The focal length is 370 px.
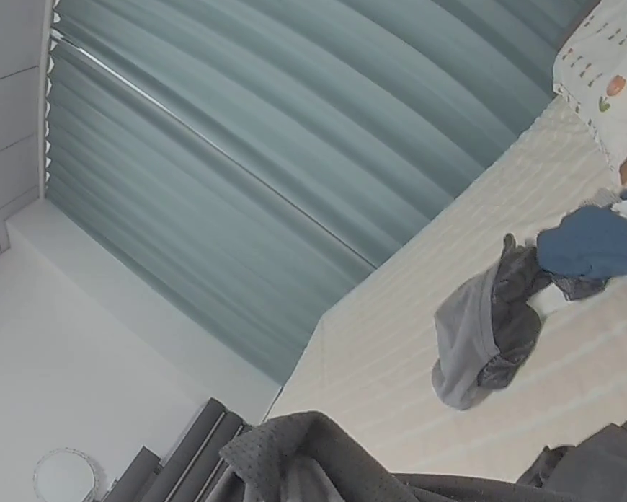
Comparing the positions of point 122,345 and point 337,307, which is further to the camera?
point 122,345

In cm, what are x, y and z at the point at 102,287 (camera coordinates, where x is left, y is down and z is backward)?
(177.8, 30.3, -283.7)

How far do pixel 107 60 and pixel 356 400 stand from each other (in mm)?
2273

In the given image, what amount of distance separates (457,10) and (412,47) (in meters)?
0.23

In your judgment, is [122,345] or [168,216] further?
[122,345]

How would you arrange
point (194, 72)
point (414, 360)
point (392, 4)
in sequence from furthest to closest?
point (194, 72)
point (392, 4)
point (414, 360)

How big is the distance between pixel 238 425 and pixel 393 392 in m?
2.31

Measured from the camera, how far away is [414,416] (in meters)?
0.70

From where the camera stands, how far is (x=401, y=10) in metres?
1.34

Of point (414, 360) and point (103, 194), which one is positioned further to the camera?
point (103, 194)

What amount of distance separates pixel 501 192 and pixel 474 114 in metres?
0.59

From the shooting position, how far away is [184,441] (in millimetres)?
2523

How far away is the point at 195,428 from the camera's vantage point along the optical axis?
103.58 inches

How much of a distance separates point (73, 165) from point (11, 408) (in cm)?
204.6

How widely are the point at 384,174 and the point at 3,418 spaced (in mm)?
3242

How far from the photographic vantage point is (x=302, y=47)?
1554 mm

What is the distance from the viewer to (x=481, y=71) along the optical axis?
136.5 cm

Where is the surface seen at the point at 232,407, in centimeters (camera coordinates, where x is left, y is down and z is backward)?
(65.1, 129.2, -288.2)

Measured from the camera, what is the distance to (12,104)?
2004 mm

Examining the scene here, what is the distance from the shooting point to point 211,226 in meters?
2.39

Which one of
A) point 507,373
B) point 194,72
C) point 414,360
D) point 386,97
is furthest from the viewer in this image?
point 194,72

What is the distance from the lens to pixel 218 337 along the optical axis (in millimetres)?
3138

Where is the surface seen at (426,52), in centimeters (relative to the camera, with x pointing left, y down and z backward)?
(-47.1, -79.8, -140.2)
